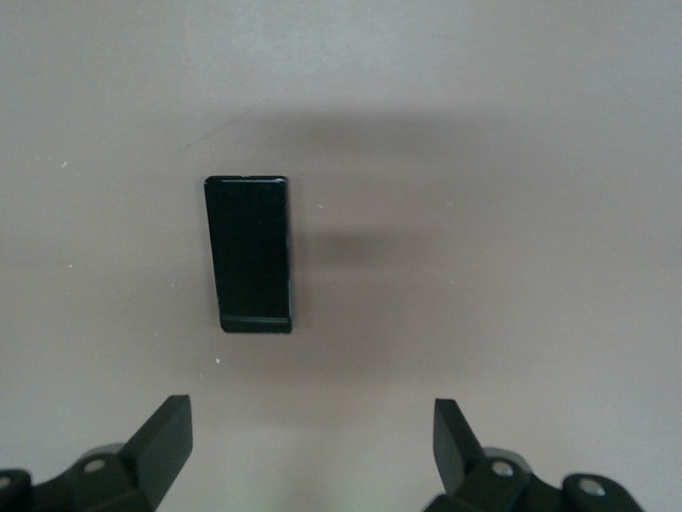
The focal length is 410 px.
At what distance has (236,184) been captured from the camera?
1.169ft

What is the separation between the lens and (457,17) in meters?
0.315

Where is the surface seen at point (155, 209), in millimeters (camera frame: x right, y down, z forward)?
(-171, -44, 373)

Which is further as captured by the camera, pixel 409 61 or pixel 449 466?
pixel 409 61

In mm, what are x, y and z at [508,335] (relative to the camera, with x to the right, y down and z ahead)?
(175, 82, 435)

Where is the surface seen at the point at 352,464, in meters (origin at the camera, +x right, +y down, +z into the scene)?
(0.010, 0.255, 0.507)

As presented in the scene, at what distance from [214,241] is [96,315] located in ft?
0.511

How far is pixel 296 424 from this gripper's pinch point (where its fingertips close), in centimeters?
34.5

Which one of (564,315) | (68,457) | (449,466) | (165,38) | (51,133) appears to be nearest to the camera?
(449,466)

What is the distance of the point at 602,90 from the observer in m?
0.338

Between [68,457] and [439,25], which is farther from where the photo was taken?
[68,457]

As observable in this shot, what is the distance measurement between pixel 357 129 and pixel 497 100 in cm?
11.8

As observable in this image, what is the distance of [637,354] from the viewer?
449 millimetres

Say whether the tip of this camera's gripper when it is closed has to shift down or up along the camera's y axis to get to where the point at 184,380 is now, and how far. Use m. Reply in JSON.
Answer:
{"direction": "down", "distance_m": 0.075}

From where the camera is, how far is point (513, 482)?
0.099 m

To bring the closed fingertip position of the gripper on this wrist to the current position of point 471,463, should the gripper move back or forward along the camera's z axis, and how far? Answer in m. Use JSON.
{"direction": "back", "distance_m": 0.051}

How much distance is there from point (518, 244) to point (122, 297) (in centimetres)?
39.1

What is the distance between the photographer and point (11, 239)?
1.244ft

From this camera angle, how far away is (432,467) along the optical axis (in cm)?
51.2

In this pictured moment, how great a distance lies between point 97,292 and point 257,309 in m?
0.159

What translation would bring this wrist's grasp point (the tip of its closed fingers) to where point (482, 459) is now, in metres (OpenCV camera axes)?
(0.049, -0.004, -0.051)

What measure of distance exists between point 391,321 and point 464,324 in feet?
0.249

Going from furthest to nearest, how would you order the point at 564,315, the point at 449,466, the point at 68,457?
the point at 68,457 > the point at 564,315 > the point at 449,466

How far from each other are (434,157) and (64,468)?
1.845ft

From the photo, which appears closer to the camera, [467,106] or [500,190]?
[467,106]

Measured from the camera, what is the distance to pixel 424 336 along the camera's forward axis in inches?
17.06

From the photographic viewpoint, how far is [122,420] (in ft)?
1.545
